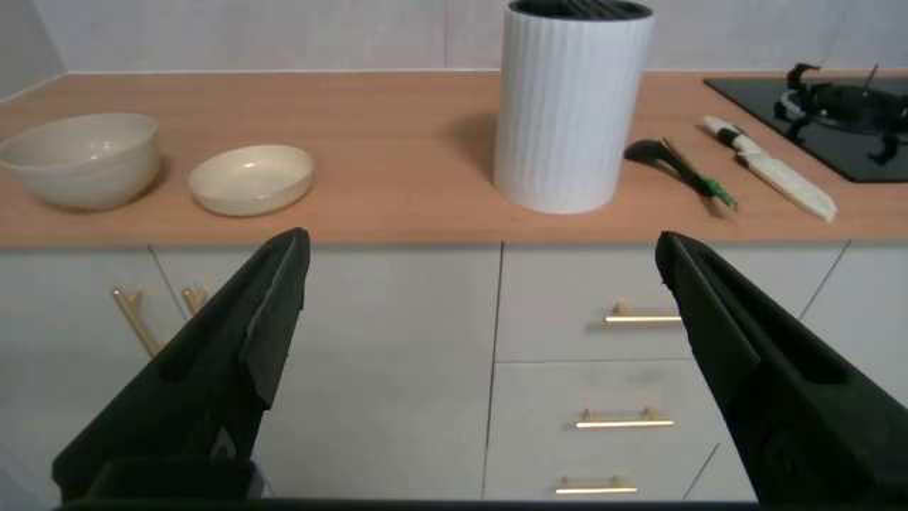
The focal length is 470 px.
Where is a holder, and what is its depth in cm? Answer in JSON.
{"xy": [573, 104], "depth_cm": 42.1}
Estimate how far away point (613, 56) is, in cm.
40.0
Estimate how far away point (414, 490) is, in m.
0.87
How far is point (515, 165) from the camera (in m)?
0.49
